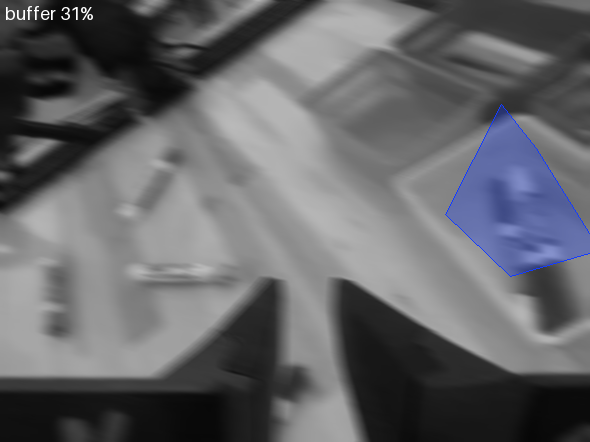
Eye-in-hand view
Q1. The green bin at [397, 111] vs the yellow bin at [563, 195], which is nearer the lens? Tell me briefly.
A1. Closer: the yellow bin

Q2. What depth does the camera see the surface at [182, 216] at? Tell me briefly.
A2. I'd estimate 18 inches.

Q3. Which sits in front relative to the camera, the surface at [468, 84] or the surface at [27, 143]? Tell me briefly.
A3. The surface at [468, 84] sits closer.

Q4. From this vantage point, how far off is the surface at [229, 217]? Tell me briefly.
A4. The depth is 17 inches.

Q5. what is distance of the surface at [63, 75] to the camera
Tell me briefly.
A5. I'd estimate 11 inches.

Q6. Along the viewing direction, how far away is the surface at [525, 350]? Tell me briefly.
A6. Roughly 11 inches.

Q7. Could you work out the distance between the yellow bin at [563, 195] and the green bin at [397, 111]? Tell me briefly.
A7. I'd say 8 inches.

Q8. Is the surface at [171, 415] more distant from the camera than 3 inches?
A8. no

